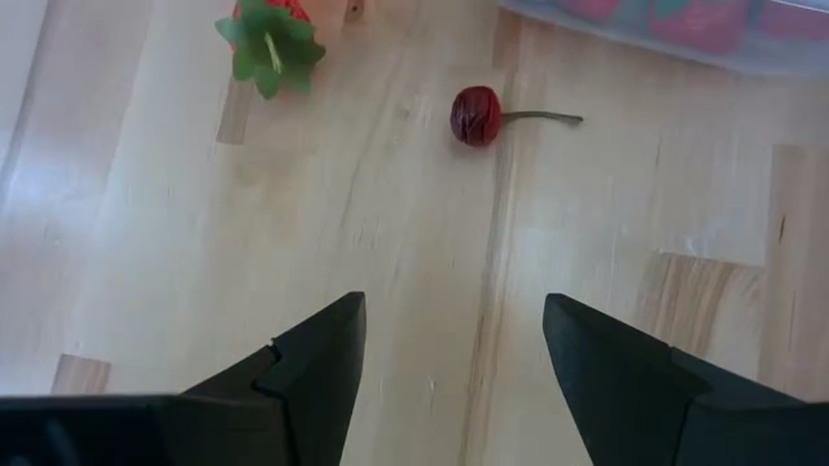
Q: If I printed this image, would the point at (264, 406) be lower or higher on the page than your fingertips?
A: lower
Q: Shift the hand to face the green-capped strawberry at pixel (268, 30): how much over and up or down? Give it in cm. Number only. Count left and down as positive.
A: 6.5, -7.4
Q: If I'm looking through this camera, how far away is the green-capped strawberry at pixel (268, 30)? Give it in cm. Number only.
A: 15.2
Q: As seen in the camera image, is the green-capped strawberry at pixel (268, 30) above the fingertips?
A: yes
